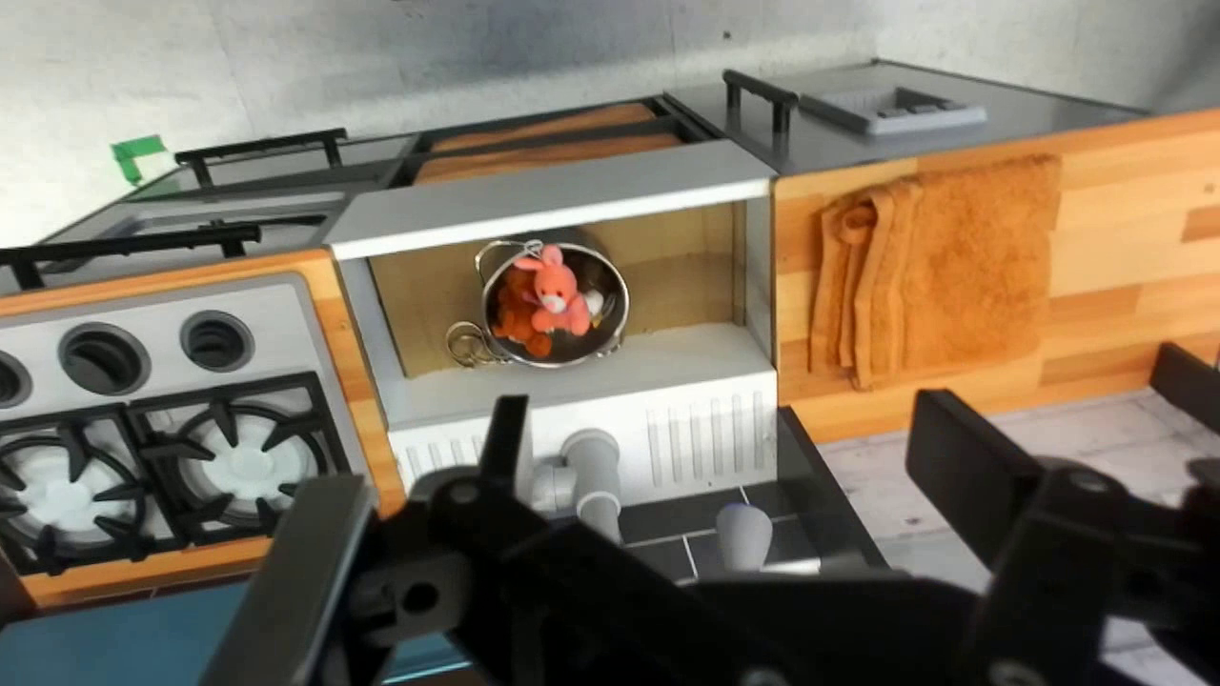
In the actual world, the coral rabbit plush located at x=563, y=317 is how far from the silver pot located at x=607, y=273? Answer: The coral rabbit plush located at x=563, y=317 and the silver pot are 5.4 cm apart.
In the actual world, the folded towel located at x=982, y=268 is how far from the grey faucet located at x=592, y=466? Answer: The folded towel and the grey faucet are 33.8 cm apart.
In the actual world, the wooden countertop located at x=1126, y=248 is how far from the white sink located at x=666, y=363? Answer: The wooden countertop and the white sink are 38.2 cm apart.
In the actual world, the orange-brown plush located at x=515, y=309 is how far from the stove located at x=275, y=325? Answer: The orange-brown plush located at x=515, y=309 and the stove are 18.2 cm apart.
